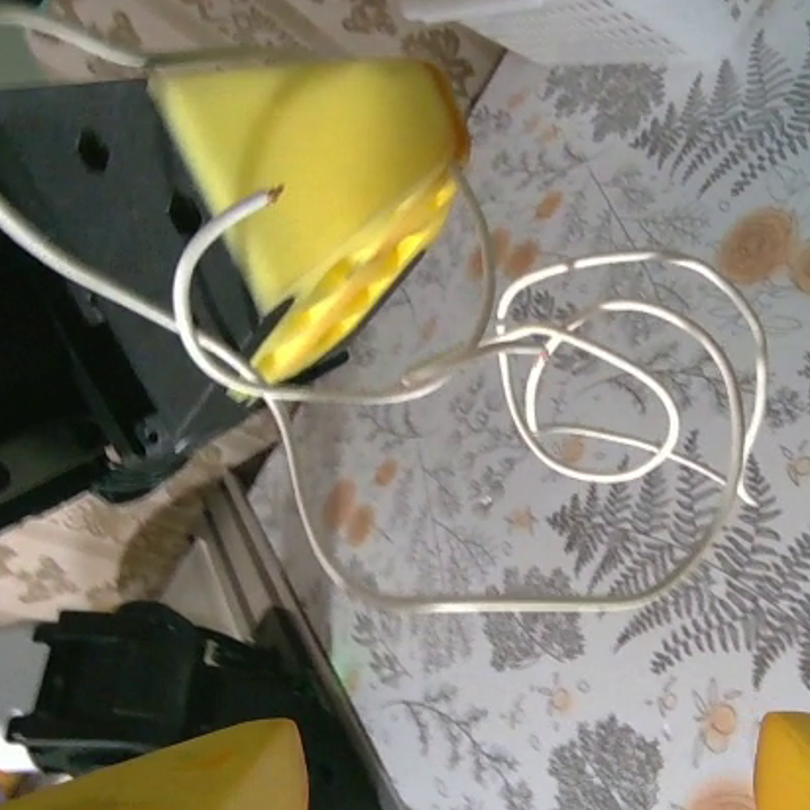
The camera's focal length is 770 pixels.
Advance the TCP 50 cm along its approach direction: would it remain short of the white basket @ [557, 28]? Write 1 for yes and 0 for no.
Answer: 0
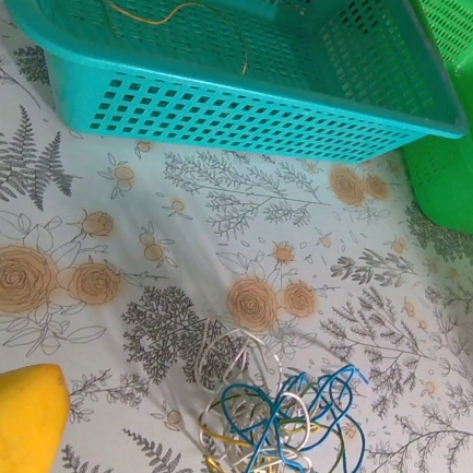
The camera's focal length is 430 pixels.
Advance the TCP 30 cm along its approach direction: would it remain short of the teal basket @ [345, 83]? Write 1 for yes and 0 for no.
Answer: 1
